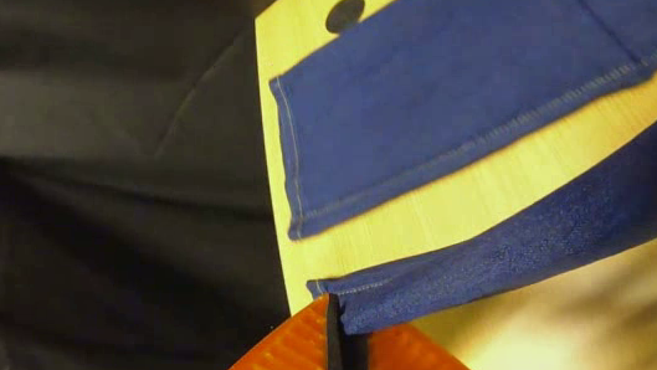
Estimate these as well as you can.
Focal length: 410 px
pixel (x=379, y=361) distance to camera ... 10 cm.
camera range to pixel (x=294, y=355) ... 10 cm.
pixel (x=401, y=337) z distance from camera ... 11 cm.
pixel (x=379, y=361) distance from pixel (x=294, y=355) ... 2 cm.
